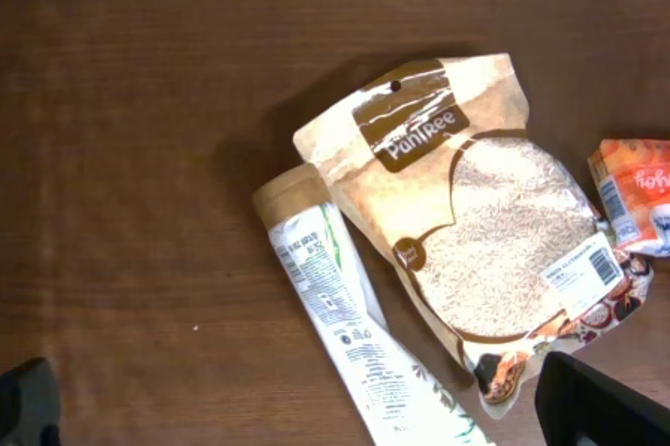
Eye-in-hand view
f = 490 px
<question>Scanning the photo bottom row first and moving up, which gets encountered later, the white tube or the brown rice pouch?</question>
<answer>The brown rice pouch.</answer>
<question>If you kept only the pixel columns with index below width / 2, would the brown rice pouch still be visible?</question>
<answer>No.</answer>
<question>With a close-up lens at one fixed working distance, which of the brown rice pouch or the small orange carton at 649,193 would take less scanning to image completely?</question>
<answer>The small orange carton.</answer>
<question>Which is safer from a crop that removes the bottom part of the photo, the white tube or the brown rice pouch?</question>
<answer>The brown rice pouch.</answer>
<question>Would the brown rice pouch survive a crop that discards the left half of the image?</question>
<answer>Yes.</answer>
